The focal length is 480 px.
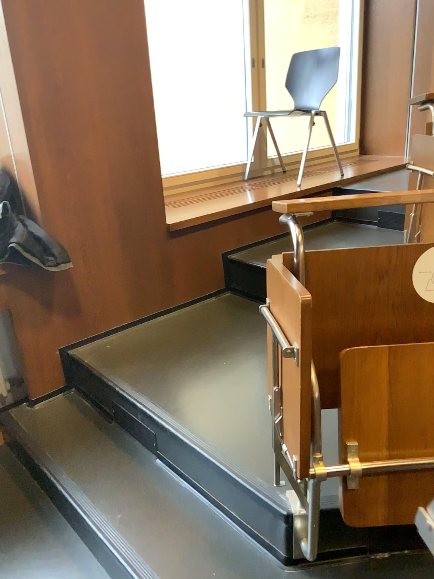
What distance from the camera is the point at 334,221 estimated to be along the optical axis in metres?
3.34

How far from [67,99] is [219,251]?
1.12 m

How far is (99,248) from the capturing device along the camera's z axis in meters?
2.15

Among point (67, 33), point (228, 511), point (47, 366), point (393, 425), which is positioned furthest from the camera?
point (47, 366)

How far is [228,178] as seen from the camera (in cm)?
341

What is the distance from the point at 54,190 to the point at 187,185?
134 centimetres

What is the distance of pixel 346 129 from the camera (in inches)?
168

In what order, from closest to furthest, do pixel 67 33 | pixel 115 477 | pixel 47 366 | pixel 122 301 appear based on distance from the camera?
pixel 115 477 → pixel 67 33 → pixel 47 366 → pixel 122 301

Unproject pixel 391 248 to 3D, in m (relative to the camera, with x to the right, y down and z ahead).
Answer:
(0.40, -0.08, 1.10)

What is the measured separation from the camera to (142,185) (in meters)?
2.23

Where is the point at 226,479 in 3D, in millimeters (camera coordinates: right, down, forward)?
(29, 577, 1416)

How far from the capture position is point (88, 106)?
196 centimetres

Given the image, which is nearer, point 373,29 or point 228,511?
point 228,511

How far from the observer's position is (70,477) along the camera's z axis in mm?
1677

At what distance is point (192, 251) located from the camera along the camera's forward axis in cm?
253

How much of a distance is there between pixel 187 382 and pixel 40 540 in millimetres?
725

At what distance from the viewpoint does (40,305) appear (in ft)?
6.61

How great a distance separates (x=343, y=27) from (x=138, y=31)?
275cm

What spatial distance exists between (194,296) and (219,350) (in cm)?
56

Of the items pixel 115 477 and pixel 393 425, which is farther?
pixel 115 477

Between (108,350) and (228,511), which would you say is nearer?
(228,511)

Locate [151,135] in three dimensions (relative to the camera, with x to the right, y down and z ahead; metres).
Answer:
(-0.29, -0.67, 2.20)

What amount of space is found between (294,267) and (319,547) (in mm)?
781
